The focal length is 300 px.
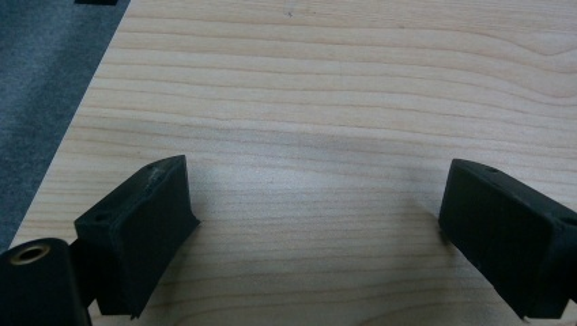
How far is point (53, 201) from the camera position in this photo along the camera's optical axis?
0.100 metres

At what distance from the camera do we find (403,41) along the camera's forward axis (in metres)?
0.136

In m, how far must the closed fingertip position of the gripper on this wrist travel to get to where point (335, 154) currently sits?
0.013

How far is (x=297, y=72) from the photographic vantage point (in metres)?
0.126

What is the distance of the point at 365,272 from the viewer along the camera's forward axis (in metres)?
0.091

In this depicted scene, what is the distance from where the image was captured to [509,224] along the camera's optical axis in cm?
6.5

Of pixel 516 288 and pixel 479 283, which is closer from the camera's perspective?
pixel 516 288

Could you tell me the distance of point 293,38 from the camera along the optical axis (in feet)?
0.445

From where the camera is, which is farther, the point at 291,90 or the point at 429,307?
the point at 291,90

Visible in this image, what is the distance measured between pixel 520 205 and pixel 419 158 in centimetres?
4.7

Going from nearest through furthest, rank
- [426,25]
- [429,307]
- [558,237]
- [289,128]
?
[558,237], [429,307], [289,128], [426,25]

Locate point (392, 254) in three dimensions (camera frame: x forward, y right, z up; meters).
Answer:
(0.093, 0.033, -0.029)

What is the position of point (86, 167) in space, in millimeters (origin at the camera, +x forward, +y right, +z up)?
(106, -72, -2)

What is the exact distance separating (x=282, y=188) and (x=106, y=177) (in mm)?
63

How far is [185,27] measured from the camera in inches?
5.44

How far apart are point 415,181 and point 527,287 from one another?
47 mm

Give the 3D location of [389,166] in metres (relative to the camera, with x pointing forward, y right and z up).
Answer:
(0.107, 0.037, -0.001)

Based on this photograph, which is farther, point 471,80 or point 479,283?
point 471,80

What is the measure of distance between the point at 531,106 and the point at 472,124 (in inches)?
1.11

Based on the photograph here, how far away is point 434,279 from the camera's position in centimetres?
9.0

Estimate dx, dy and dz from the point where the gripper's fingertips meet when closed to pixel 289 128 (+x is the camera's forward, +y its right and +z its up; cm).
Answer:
(0.1, -1.0, 2.0)

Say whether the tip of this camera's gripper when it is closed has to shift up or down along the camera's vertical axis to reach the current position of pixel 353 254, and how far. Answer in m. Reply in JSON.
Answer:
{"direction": "down", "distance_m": 0.023}

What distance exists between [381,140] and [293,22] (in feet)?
0.240

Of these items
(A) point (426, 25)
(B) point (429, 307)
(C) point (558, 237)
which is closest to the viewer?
(C) point (558, 237)

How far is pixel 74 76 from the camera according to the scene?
2.879ft

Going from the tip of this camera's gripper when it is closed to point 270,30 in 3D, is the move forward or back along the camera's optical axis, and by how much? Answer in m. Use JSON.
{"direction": "forward", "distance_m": 0.025}

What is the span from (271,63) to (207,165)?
0.178ft
